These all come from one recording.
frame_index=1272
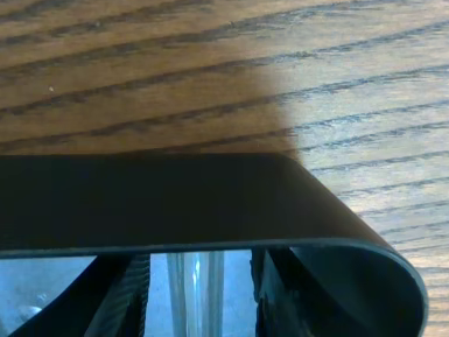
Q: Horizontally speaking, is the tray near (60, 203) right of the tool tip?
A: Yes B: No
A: B
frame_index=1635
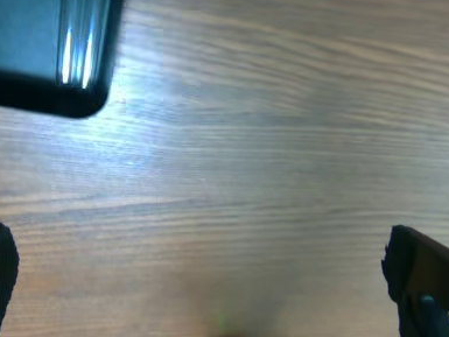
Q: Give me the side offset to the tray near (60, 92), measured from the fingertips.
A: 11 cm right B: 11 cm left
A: B
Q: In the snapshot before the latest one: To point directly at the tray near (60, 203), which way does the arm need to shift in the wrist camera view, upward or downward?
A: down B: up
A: B
